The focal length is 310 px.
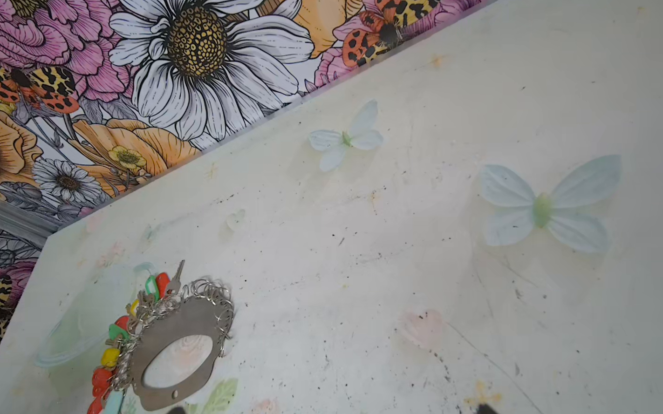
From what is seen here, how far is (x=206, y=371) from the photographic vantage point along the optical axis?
33.8cm

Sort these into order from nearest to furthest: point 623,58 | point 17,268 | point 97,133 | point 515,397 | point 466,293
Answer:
1. point 515,397
2. point 466,293
3. point 623,58
4. point 97,133
5. point 17,268

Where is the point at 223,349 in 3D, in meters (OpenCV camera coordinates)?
(-0.124, 0.153, 0.344)

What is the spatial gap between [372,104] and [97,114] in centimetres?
47.7

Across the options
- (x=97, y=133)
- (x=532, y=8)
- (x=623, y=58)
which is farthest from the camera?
(x=97, y=133)

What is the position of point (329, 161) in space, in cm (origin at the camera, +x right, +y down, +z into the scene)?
(-0.3, -5.4, 42.2)

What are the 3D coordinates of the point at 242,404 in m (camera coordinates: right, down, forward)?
(-0.091, 0.188, 0.299)

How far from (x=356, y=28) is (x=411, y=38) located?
0.285 ft

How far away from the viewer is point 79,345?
47.1 centimetres

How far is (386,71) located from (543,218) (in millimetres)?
287

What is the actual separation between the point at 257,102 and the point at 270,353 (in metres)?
0.403

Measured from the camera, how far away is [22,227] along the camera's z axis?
2.412 ft

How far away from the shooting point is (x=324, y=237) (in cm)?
36.1

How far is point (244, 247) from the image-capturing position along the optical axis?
41.4cm

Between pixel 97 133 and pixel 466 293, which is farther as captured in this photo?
pixel 97 133

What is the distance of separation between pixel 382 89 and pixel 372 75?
0.040 m

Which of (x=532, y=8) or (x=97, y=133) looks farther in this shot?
(x=97, y=133)

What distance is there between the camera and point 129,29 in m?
0.466

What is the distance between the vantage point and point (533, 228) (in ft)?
0.869

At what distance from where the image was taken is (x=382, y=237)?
32.6 cm

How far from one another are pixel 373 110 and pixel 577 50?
0.217 meters

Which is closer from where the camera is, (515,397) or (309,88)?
(515,397)

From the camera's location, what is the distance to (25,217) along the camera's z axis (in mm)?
737
